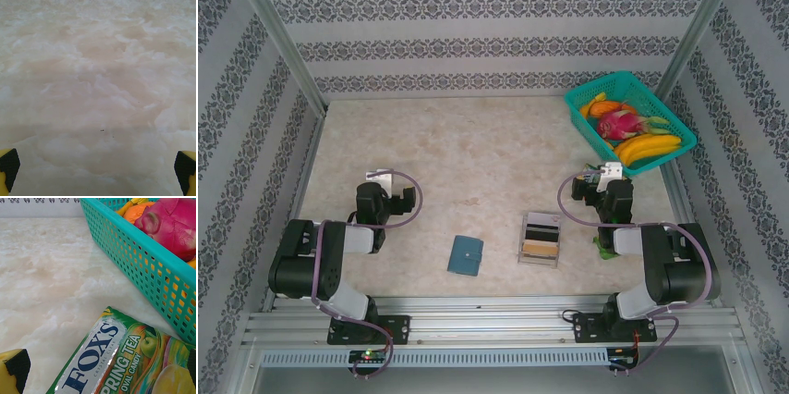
Please say distance from gripper finger tip until the basket at [151, 276].
a. 110 mm b. 55 mm c. 27 mm

a. 110 mm

Report the distance the candy packet at [121, 360] lies ahead of the fingertips along the gripper's heading.
a. 39 mm b. 20 mm c. 5 mm d. 10 mm

a. 39 mm

Based on the hand-eye camera, up or down to aim at the dragon fruit at [180, 221]?
a. down b. up

b. up

Need to align with the candy packet at [121, 360]: what's my horizontal and vertical correction?
a. right by 11 mm; up by 45 mm b. right by 11 mm; down by 45 mm

b. right by 11 mm; down by 45 mm

